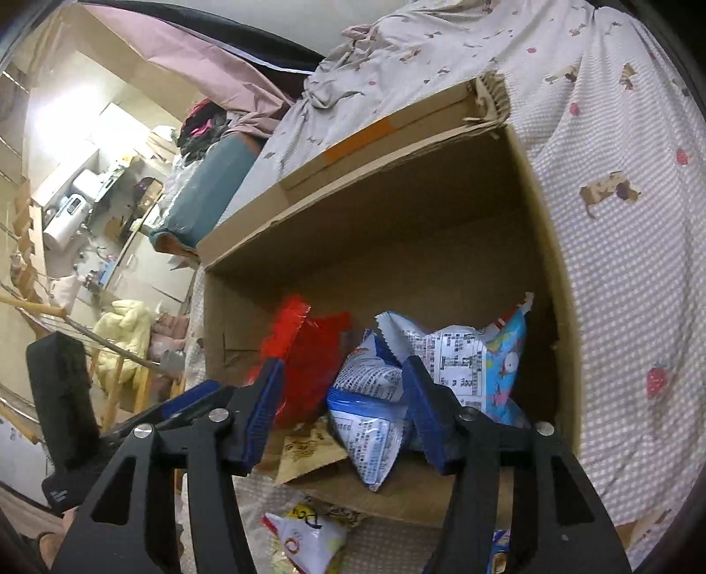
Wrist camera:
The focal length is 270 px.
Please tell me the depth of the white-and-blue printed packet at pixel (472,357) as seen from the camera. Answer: 0.124 meters.
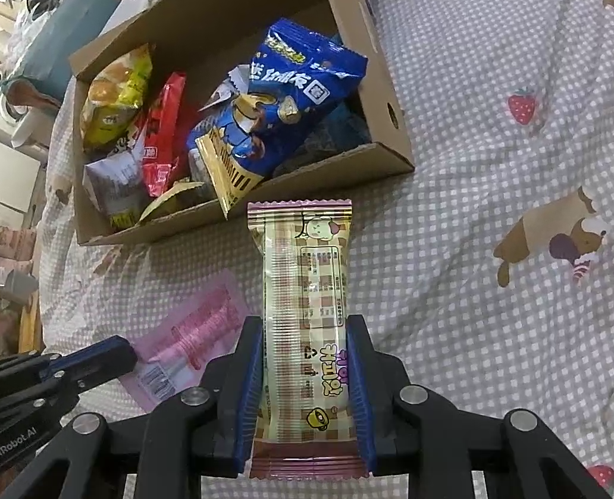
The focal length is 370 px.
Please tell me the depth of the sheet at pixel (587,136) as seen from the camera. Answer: 0.171 meters.
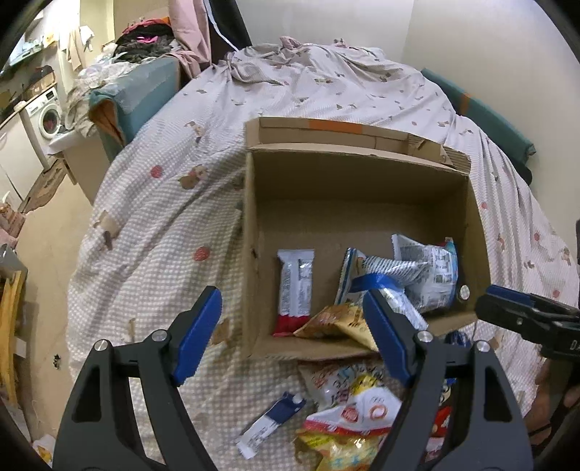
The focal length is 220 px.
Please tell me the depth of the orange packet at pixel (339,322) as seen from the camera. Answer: 0.192 meters.
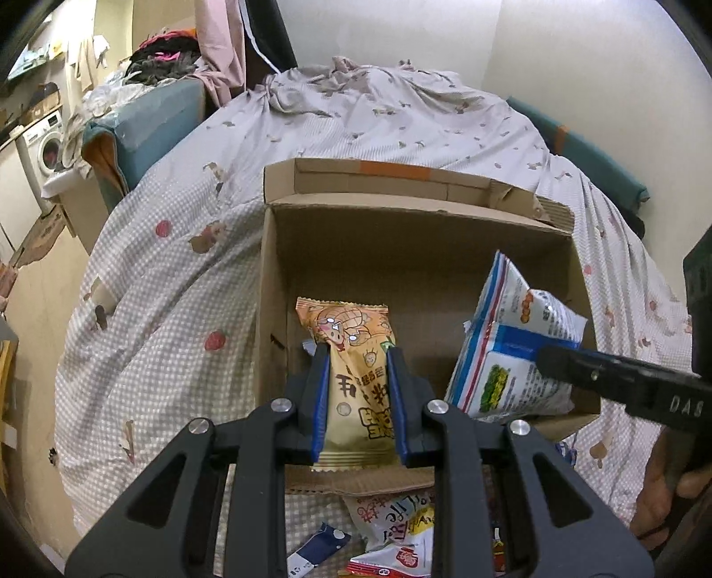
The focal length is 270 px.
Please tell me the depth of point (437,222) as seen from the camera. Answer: 0.201 meters.
